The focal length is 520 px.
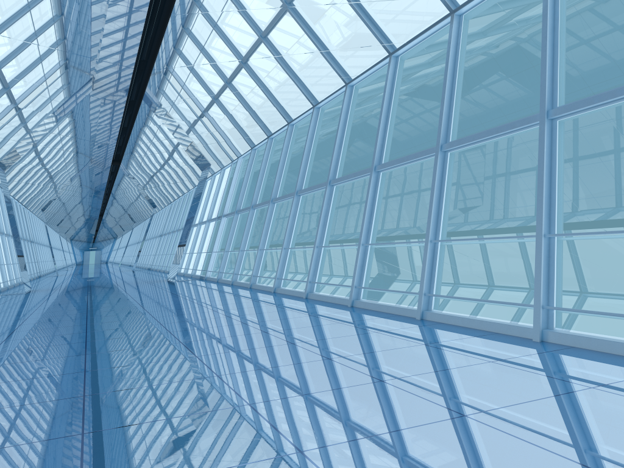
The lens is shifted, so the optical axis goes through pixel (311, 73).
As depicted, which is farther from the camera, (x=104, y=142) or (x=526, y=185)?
(x=526, y=185)

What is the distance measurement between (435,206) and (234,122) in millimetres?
7027

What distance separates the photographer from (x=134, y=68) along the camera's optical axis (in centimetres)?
791

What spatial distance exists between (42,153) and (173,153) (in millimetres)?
3676

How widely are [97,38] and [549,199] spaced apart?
5.70m

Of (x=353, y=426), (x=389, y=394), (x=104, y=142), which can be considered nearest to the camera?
(x=353, y=426)

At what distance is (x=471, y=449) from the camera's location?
2490mm

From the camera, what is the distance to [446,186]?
4141 centimetres

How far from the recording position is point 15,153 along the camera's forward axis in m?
15.5

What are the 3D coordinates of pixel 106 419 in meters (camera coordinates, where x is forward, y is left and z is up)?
(3.28, 1.30, -2.20)

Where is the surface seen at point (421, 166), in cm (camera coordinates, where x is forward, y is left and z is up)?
(4052, -859, -729)

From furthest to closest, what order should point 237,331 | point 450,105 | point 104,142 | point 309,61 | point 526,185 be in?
1. point 526,185
2. point 104,142
3. point 309,61
4. point 450,105
5. point 237,331

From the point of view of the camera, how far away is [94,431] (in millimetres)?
3076

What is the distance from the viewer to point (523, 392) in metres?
3.32

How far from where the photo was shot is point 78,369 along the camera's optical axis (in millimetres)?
4816

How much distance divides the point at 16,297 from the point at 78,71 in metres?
11.5

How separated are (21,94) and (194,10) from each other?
18.0 ft

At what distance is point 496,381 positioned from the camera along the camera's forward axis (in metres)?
3.61

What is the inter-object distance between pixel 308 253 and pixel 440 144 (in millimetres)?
24149

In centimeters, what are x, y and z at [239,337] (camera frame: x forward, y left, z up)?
(602, 84, -309)

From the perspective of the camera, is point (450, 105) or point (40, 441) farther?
point (450, 105)

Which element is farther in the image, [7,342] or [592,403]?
[7,342]

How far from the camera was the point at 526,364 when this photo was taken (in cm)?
402
